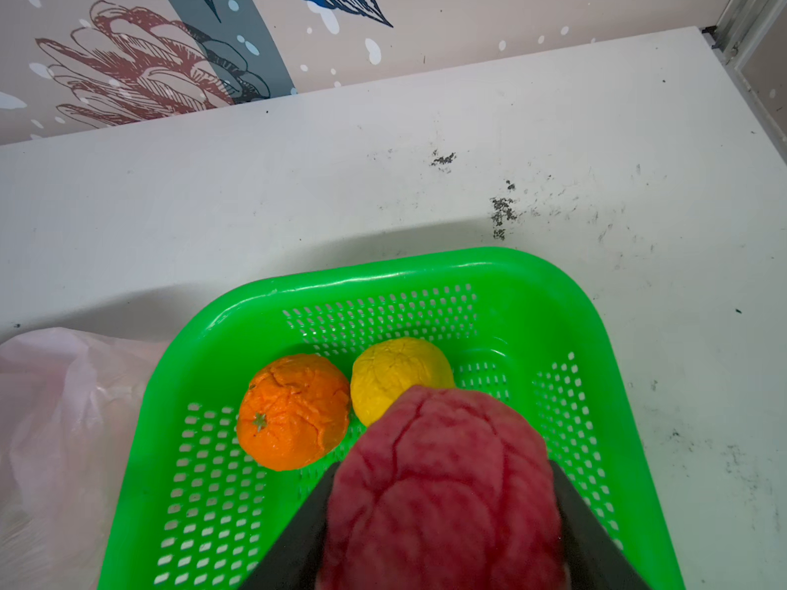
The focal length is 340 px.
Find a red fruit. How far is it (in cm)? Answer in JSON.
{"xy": [442, 506], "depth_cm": 6.5}
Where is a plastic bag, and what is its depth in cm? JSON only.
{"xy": [68, 387], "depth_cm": 21.1}
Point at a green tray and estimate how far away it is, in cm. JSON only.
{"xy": [509, 317], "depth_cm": 23.8}
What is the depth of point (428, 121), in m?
0.395
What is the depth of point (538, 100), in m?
0.392
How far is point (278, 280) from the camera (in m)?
0.216
